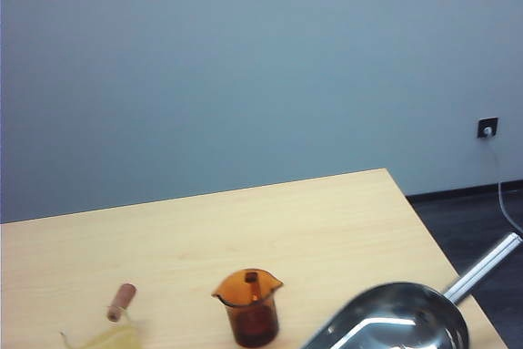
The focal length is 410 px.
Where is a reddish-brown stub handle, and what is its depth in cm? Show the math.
Position in the image: (125, 292)
Endpoints: (109, 320), (131, 284)
Size in pixels = √((131 - 109)² + (320 - 284)²) = 42 px
True size ≈ 4.6 cm
Depth = focal length · true size / size in pixels = 410 · 4.6 / 42 = 44.9 cm
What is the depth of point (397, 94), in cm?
179.9
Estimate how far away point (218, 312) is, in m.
0.481
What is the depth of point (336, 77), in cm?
172.5
